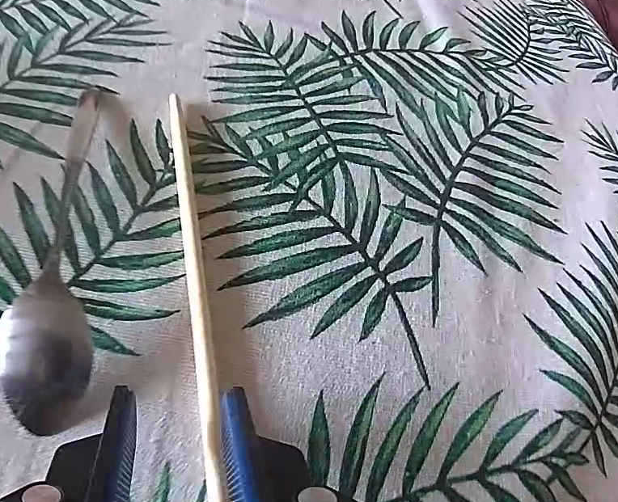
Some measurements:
Operator: Tell me how far into the scene the chopstick at pixel (196, 293) sits, measured from the camera. Roughly is fine.
Robot: 0.15 meters
Operator: What's the depth to the point at (363, 259)? Roughly is fine.
Robot: 0.17 meters
Operator: Say the depth of the point at (517, 308). Roughly is fine.
Robot: 0.18 meters
Operator: Distance of the point at (247, 35) relative to the chopstick at pixel (196, 293)? Roughly is fine.
Robot: 0.15 meters
Operator: Let me know how far beyond the point at (342, 380) the point at (484, 123) sits along the viewing direction. Roughly is fine.
Robot: 0.08 meters
Operator: Tell me the depth offset from the point at (215, 281) to the point at (51, 105). Roughly is fine.
Robot: 0.03 meters
Operator: Quick one: depth of the point at (247, 35)? Roughly is fine.
Robot: 0.23 meters
